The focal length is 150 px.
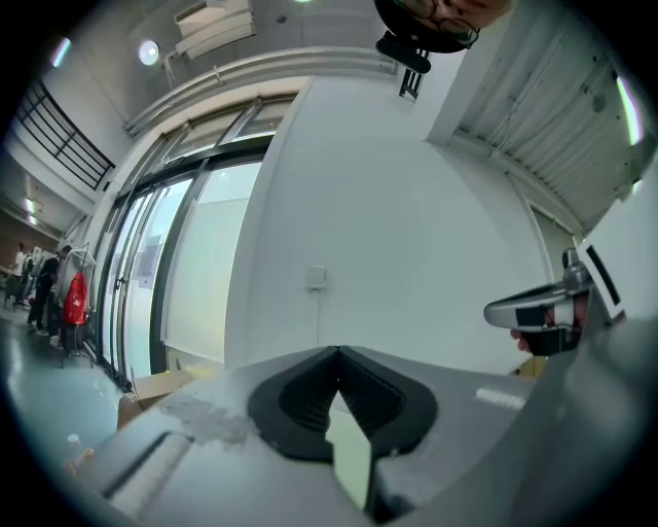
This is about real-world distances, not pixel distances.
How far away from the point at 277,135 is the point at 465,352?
1.74 meters

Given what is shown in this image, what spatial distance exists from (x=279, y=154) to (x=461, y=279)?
125.9cm

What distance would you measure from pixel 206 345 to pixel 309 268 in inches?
38.06

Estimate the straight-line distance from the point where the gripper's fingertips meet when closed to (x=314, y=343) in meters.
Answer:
0.51

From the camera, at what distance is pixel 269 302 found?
0.60 m

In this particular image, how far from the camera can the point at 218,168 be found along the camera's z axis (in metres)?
1.29

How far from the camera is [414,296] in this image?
610 millimetres

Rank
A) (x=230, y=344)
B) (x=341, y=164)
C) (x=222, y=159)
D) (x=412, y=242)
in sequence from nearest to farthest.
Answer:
(x=230, y=344)
(x=412, y=242)
(x=341, y=164)
(x=222, y=159)

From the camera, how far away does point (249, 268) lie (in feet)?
2.03

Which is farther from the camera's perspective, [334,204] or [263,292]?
[334,204]

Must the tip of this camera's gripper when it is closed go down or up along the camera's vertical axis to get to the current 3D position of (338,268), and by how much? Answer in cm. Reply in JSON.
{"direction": "up", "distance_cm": 5.5}

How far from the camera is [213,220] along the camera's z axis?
1087 millimetres

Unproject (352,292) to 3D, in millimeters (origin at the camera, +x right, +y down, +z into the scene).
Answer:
(78, 98, 616)

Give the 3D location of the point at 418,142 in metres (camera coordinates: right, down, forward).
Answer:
(0.668, -0.981, 0.915)

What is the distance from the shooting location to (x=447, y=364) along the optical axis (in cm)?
51.9

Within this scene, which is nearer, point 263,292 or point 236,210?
point 263,292

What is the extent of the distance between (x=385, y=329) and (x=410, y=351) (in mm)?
145

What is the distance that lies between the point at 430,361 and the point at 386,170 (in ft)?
3.33

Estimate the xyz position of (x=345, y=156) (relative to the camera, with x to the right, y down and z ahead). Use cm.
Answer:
(8.0, -68.7, 83.0)

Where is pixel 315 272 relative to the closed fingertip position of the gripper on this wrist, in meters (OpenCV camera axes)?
(-0.078, -0.039, 0.499)

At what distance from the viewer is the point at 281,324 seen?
1.880 feet

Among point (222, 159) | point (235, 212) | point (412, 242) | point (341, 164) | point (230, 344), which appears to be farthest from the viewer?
point (222, 159)

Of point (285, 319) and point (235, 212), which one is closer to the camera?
point (285, 319)

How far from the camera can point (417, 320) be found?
582mm

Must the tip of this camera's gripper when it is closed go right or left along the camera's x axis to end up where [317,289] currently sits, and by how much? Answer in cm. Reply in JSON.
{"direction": "left", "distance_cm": 7.1}

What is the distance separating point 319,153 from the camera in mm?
837
